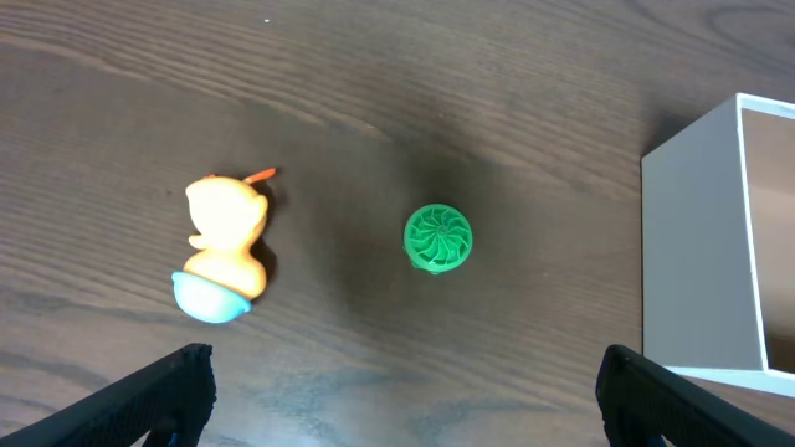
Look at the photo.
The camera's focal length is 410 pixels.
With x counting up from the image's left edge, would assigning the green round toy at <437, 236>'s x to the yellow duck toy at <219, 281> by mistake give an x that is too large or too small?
too large
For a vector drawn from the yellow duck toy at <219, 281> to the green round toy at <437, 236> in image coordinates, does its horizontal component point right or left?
right
